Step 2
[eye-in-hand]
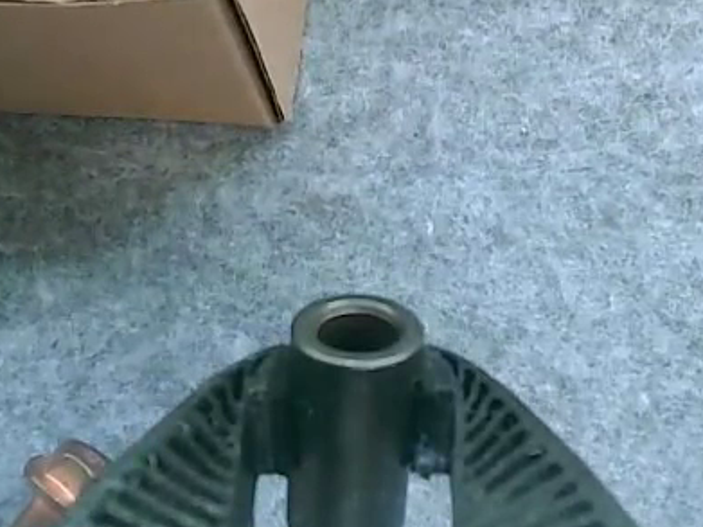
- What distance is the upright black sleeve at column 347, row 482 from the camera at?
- I'd estimate 11.8 cm.
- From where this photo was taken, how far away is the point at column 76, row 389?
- About 19.3 cm.
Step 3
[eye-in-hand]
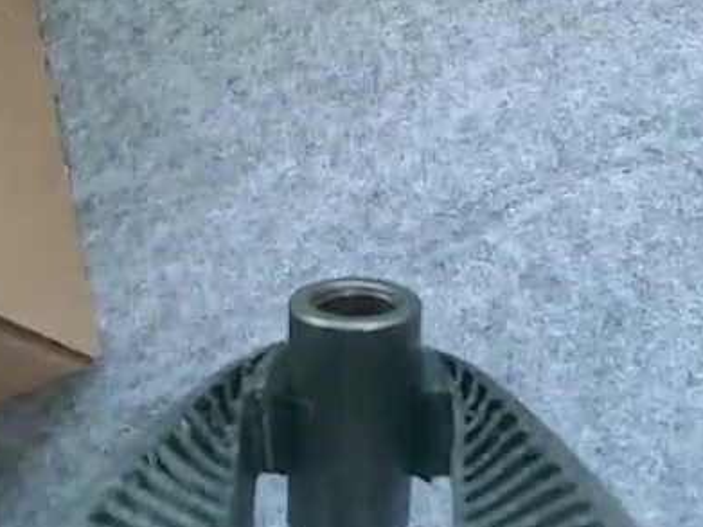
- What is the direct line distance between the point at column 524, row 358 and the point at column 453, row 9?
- Looks like 11.9 cm.
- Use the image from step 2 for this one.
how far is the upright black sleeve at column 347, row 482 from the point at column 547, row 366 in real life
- Somewhere around 7.8 cm.
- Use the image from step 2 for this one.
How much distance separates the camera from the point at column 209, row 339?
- Depth: 19.2 cm.
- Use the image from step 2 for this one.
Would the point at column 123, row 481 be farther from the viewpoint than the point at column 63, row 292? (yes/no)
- no
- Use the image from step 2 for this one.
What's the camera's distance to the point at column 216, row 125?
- About 20.4 cm.
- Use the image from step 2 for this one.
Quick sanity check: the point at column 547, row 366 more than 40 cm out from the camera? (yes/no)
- no
